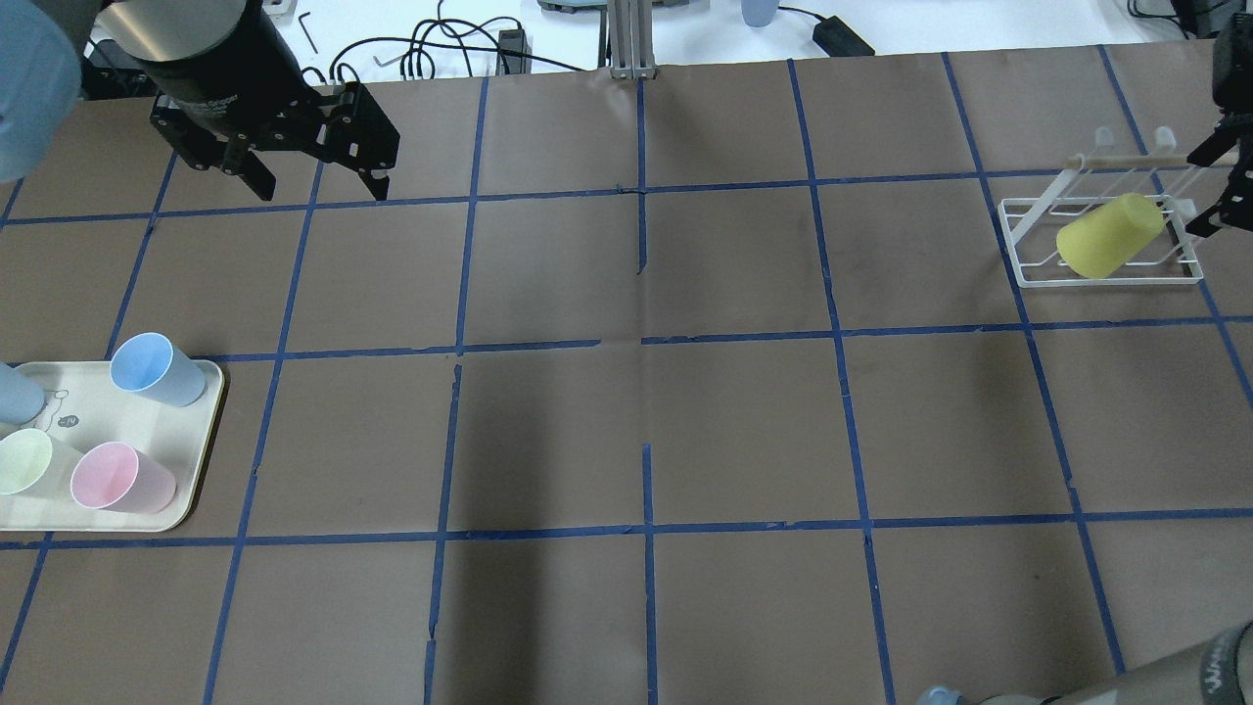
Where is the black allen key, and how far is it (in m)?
(301, 17), 1.292 m
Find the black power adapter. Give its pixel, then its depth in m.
(830, 33), 1.172 m
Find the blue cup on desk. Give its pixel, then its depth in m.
(756, 13), 1.184 m
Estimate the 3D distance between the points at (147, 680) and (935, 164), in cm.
116.7
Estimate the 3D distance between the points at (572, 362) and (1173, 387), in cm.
73.1
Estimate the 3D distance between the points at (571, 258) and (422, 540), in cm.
41.1
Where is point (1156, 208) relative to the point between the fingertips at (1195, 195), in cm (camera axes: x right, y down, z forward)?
2.2, -0.4, 7.9
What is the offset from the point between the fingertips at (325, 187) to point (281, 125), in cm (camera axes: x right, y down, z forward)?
1.2, -1.8, -9.2
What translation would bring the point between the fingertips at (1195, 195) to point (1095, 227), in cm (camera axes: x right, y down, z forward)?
-3.4, 1.5, 9.4
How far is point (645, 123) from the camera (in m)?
1.03
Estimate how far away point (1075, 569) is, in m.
0.74
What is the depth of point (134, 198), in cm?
103.8
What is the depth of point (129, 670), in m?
0.75
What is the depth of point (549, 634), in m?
0.74
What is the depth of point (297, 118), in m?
0.44
